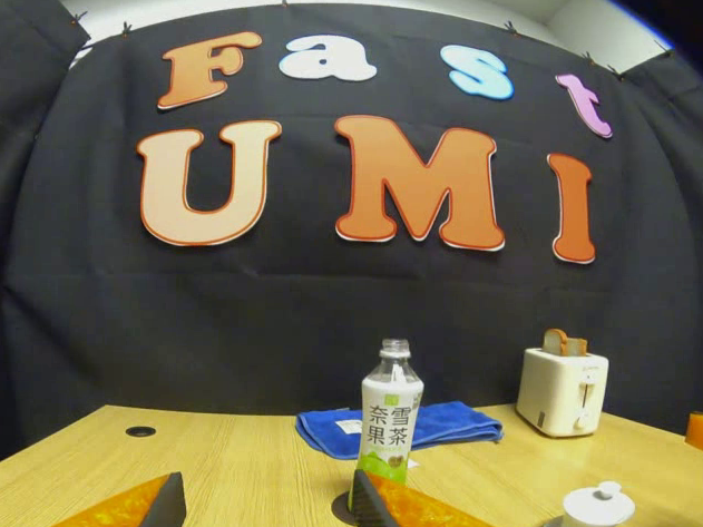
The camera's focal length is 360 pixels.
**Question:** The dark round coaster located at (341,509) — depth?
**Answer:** Looks like 322 millimeters.

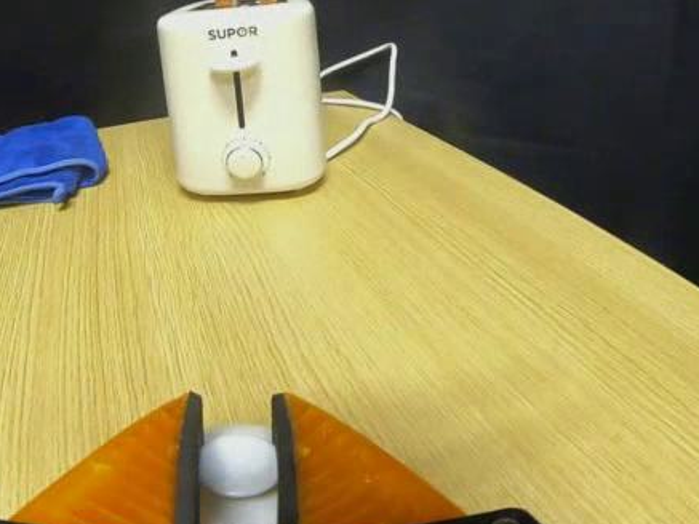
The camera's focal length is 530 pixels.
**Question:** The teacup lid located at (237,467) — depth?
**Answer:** Looks like 125 millimeters.

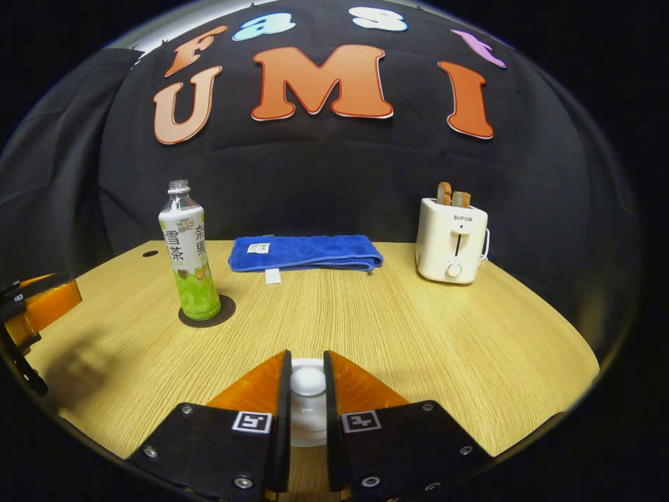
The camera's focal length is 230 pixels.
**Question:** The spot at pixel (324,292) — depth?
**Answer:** Looks like 388 millimeters.

